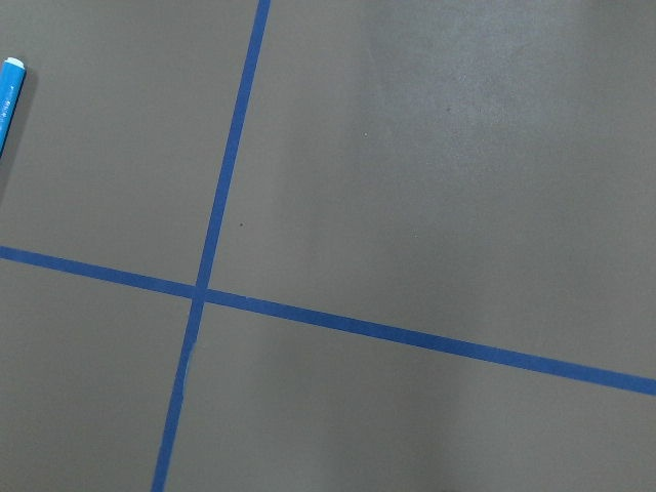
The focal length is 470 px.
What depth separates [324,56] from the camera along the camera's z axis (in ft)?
1.192

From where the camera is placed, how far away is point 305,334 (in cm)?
34.4

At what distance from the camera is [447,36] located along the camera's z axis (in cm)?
35.0

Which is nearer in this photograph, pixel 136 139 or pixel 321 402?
pixel 321 402

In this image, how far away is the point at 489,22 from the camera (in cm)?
34.6

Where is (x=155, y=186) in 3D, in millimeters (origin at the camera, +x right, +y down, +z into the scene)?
(-137, -46, 374)

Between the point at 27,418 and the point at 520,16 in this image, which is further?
the point at 27,418

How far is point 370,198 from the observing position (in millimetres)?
346

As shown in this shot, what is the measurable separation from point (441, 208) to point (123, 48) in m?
0.291

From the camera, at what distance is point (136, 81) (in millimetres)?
387

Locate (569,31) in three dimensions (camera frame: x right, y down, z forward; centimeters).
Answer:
(17.2, -15.2, 33.6)

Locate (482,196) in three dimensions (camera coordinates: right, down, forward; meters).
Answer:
(0.109, -0.034, 0.334)

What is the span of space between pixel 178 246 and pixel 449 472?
25.4 cm

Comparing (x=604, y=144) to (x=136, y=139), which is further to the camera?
(x=136, y=139)

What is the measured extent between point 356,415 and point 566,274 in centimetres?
17.4

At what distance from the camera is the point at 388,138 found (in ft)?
1.144

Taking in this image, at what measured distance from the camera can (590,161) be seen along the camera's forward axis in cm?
32.5

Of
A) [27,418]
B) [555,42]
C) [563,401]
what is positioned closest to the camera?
[563,401]

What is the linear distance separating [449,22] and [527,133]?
102 mm

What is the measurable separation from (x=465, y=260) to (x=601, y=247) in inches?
3.51

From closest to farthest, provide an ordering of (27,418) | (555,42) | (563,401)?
1. (563,401)
2. (555,42)
3. (27,418)

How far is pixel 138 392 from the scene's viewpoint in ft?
1.179

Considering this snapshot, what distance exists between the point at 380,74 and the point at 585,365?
0.249m
